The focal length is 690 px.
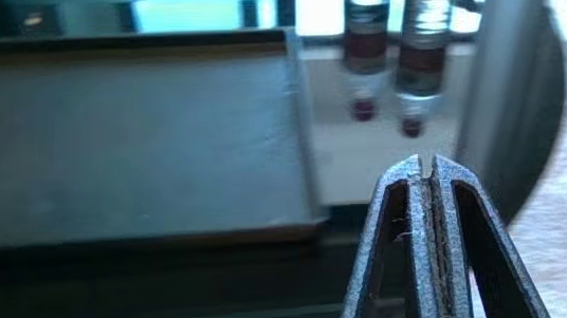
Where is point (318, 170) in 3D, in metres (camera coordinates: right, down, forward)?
(0.028, 0.010, 0.532)

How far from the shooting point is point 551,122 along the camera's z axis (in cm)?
57.2

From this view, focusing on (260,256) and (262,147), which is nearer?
(260,256)

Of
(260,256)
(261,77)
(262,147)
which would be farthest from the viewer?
(261,77)

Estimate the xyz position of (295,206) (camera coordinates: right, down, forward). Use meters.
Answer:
(0.009, 0.036, 0.500)

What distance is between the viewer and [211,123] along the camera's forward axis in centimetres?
56.7

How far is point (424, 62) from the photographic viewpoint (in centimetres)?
63.1

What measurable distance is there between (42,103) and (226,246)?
0.209m

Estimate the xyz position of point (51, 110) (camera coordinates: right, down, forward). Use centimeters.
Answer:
(-18.0, -3.6, 57.6)

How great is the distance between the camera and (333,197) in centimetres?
51.4

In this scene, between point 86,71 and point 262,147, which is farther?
point 86,71

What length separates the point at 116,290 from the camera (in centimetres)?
45.4

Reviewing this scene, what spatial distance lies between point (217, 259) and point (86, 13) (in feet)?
1.087

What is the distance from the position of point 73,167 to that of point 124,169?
0.036 meters

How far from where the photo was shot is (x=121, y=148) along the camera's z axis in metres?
0.542

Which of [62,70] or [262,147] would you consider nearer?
[262,147]

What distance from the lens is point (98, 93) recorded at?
592 millimetres

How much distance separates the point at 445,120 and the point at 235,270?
0.227 meters

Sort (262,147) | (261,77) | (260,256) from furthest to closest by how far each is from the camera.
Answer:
(261,77)
(262,147)
(260,256)

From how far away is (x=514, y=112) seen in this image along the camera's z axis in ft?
1.920

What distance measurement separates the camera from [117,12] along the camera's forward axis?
2.282 ft

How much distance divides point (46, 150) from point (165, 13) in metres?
0.213

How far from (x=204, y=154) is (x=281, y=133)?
0.208 feet
